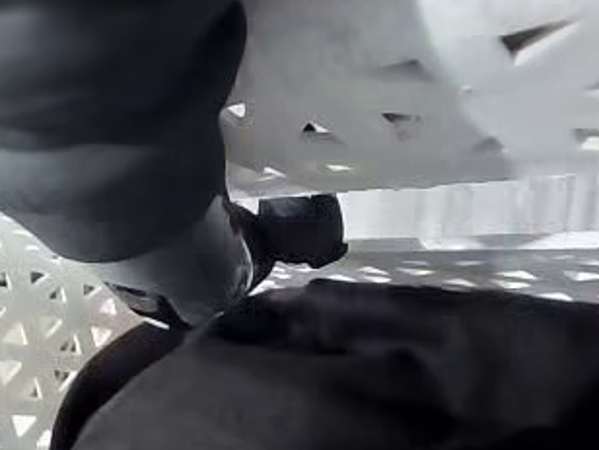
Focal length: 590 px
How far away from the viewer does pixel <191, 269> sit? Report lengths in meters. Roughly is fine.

0.09

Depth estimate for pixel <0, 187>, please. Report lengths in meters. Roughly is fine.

0.06

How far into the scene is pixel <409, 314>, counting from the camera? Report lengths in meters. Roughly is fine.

0.15

